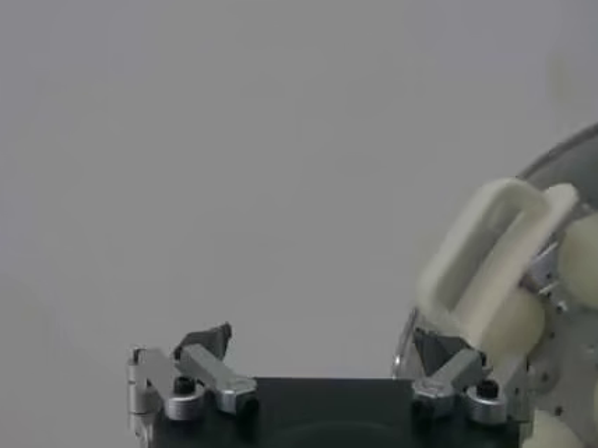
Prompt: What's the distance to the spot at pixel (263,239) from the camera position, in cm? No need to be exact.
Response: 65 centimeters

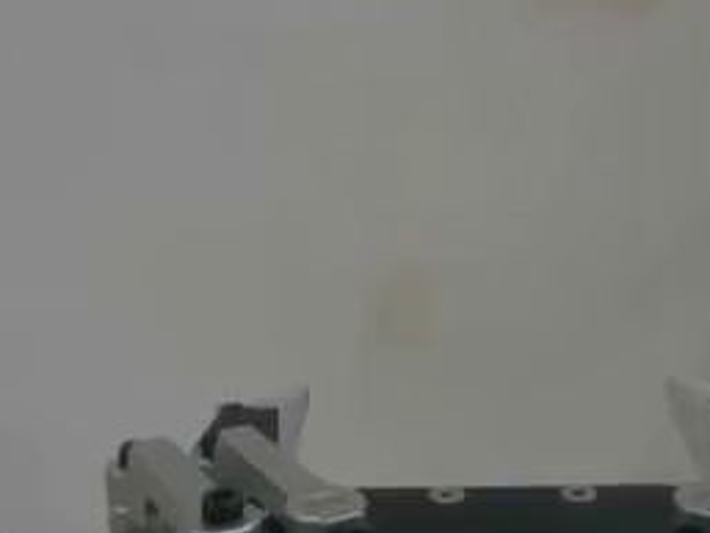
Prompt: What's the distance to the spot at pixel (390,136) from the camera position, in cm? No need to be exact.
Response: 52 centimeters

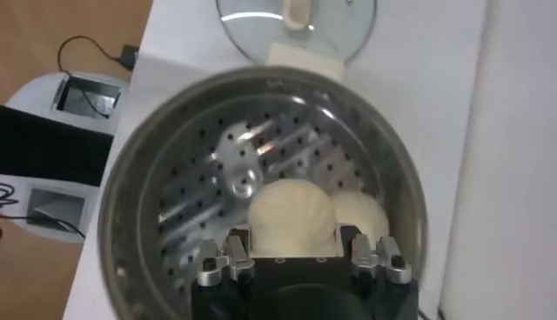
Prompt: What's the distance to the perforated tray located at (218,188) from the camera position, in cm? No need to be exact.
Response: 31 centimeters

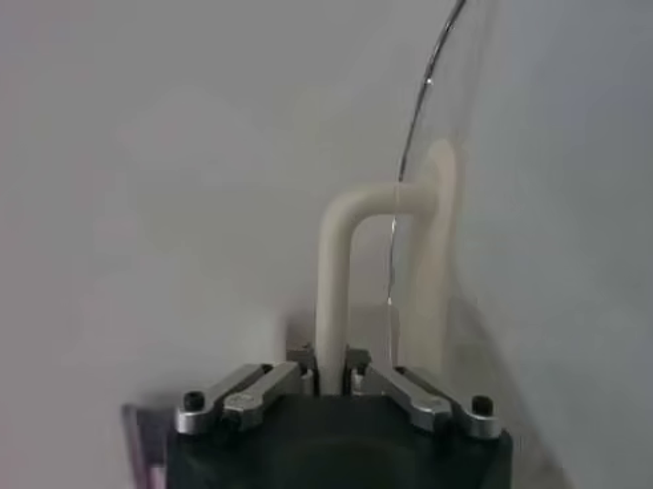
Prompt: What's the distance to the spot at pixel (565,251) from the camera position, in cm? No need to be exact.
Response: 33 centimeters

